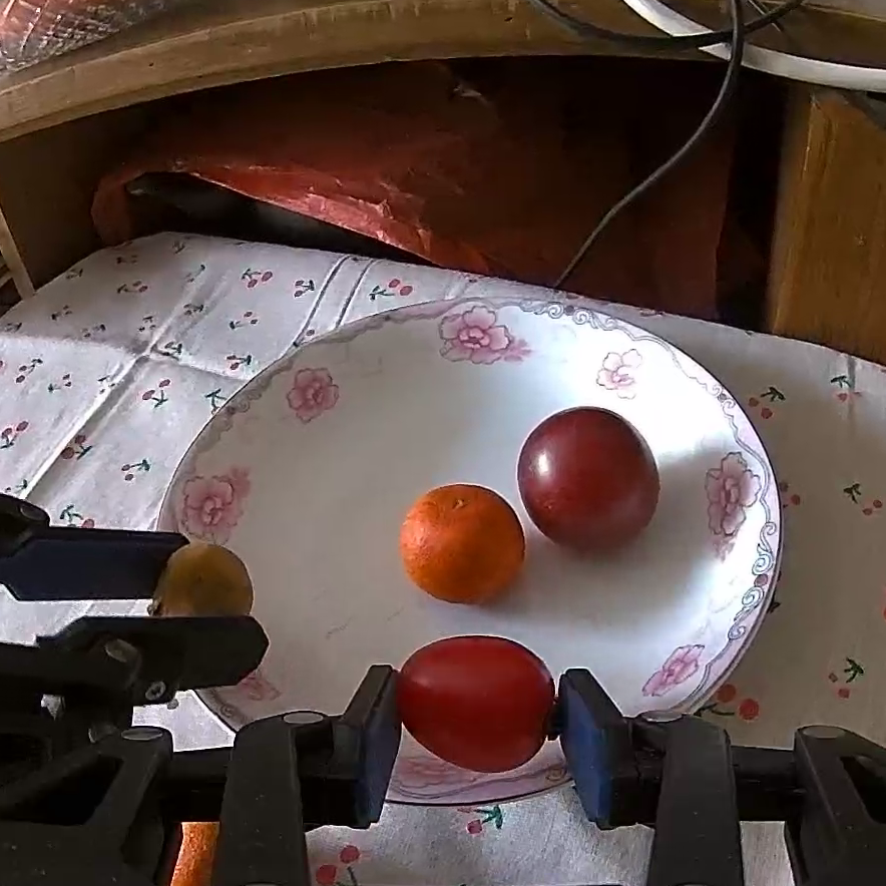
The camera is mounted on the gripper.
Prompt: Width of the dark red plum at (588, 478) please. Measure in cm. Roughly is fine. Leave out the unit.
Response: 4

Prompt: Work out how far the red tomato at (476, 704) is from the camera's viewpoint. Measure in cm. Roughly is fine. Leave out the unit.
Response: 14

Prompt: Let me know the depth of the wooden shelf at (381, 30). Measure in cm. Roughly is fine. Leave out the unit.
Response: 21

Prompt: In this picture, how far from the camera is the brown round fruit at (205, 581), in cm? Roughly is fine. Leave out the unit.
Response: 17

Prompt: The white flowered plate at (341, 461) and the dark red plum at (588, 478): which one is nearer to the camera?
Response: dark red plum

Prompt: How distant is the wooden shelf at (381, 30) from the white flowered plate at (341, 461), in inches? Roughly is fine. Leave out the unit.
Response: 6

